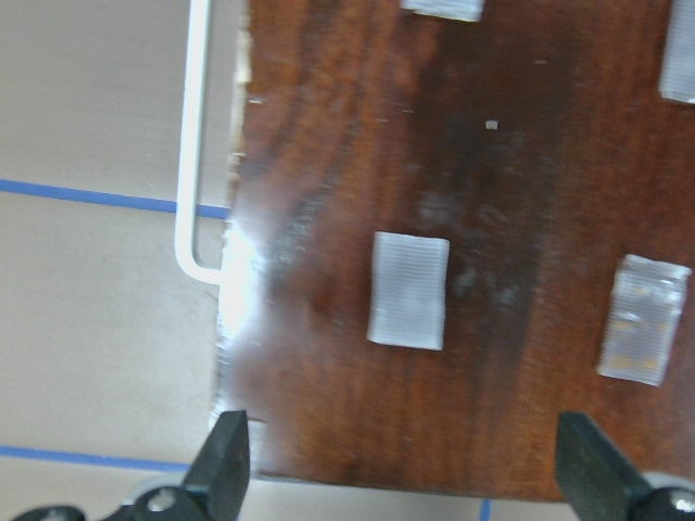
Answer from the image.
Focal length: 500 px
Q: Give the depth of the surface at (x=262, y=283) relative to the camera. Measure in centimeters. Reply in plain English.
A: Its depth is about 23.0 centimeters.
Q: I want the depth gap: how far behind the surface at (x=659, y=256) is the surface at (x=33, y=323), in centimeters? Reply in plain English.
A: Approximately 19.0 centimeters.
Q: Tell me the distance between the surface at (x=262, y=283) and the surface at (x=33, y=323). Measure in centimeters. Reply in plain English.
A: Estimated: 30.9 centimeters.
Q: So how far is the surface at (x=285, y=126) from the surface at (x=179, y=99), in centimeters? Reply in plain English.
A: 23.7 centimeters or so.
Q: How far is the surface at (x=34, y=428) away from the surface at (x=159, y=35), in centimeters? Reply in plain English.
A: approx 35.5 centimeters
